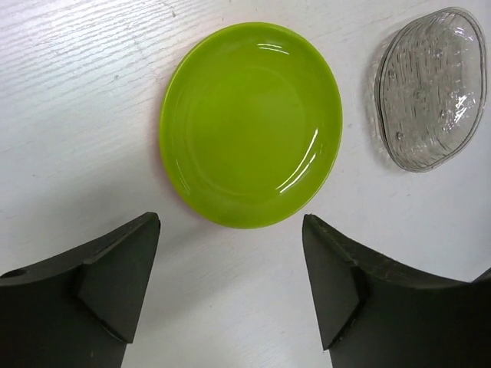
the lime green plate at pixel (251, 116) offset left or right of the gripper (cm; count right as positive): 1.4
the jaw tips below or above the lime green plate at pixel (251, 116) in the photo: below
